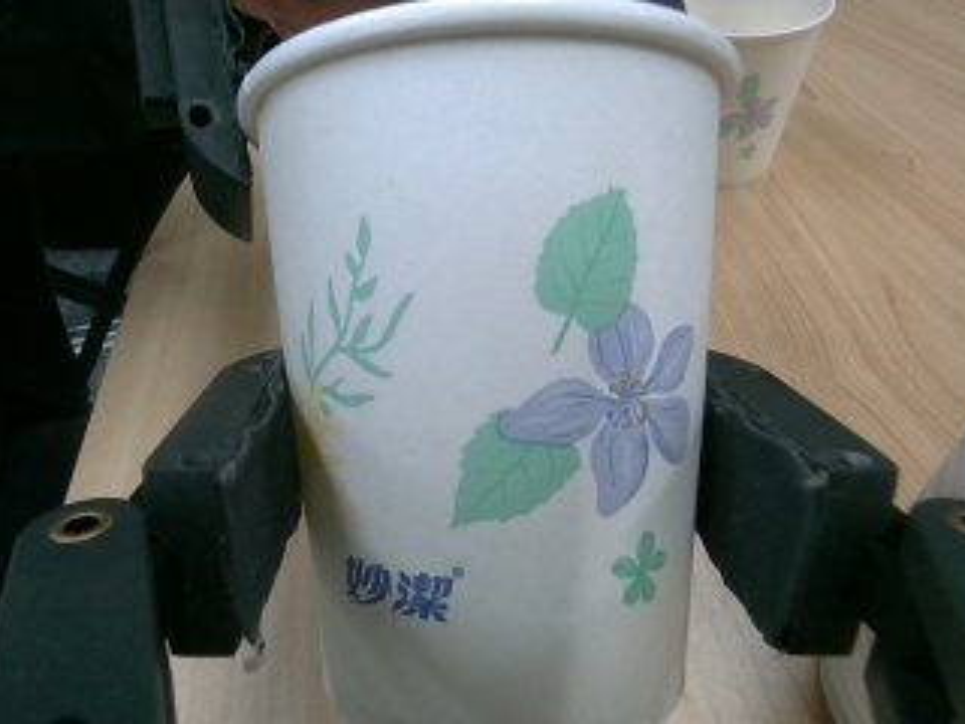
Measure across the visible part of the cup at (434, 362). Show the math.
True size ≈ 5.1 cm
Opposite edges: (287, 362), (704, 362)
Apparent size = 704 − 287 = 417 px
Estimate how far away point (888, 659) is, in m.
0.06
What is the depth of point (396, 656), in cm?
7.9
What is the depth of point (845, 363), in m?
0.25
